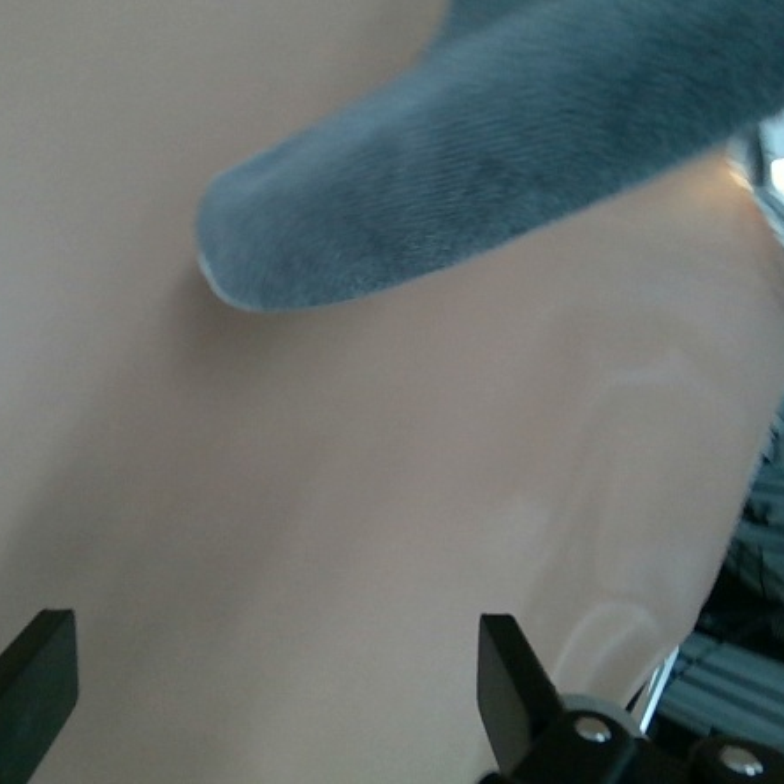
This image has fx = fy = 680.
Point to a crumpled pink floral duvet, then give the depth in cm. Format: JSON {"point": null, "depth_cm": null}
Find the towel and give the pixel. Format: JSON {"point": [547, 116]}
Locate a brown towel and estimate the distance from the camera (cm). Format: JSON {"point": null, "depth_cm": null}
